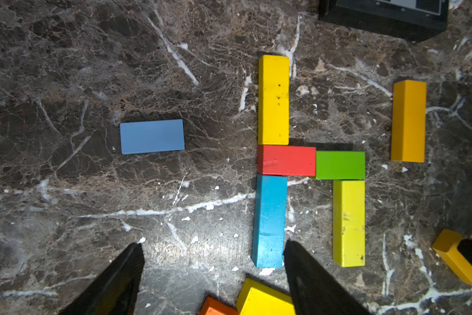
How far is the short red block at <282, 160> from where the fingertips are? It measures 13.1 cm.
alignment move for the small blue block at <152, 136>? Move 5.8 cm to the left and 1.3 cm up.
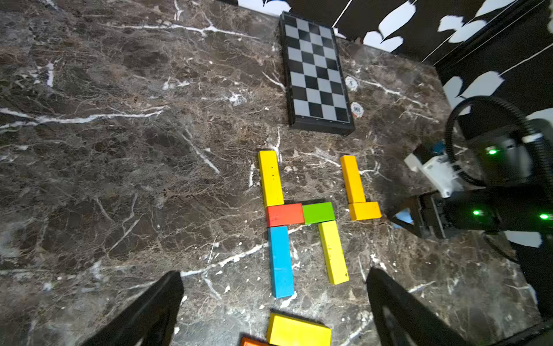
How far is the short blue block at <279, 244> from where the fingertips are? It measures 20.6 cm.
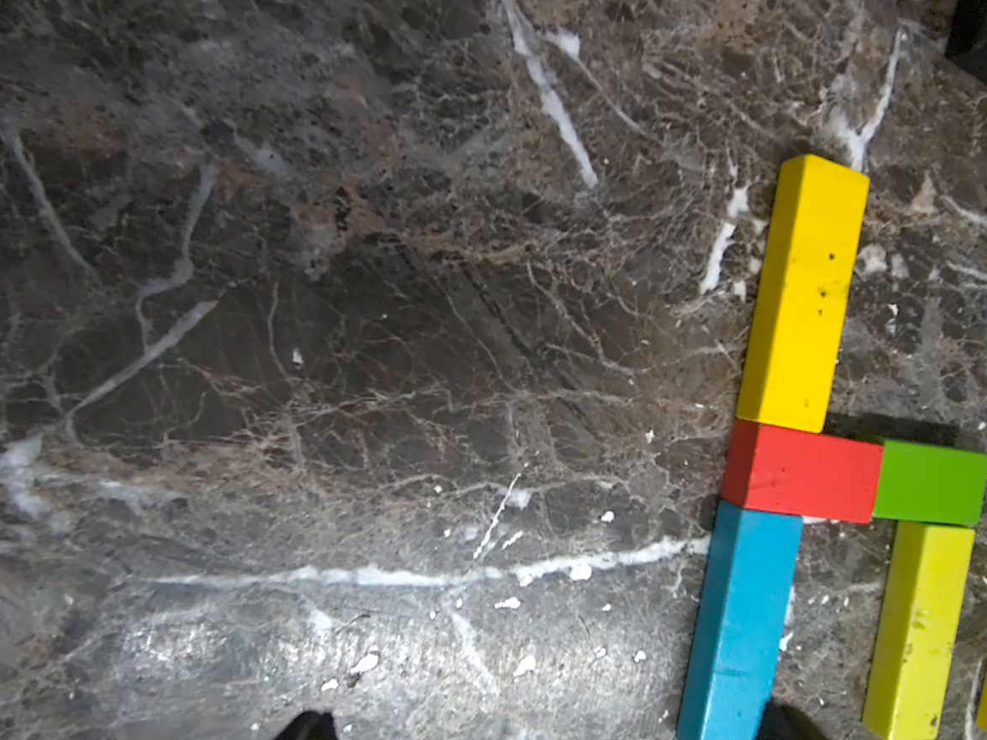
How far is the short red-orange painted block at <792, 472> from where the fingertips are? It measures 14.9 cm.
